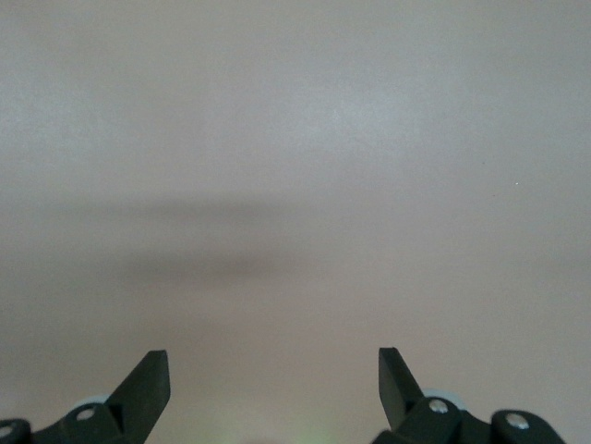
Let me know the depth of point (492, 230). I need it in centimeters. about 58.1 cm
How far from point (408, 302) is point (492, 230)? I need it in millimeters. about 180 mm
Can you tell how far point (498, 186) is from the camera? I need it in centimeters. about 56.8 cm
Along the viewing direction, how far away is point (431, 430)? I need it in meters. about 0.095 m
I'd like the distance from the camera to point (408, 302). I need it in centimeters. about 60.3 cm
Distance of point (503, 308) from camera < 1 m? yes
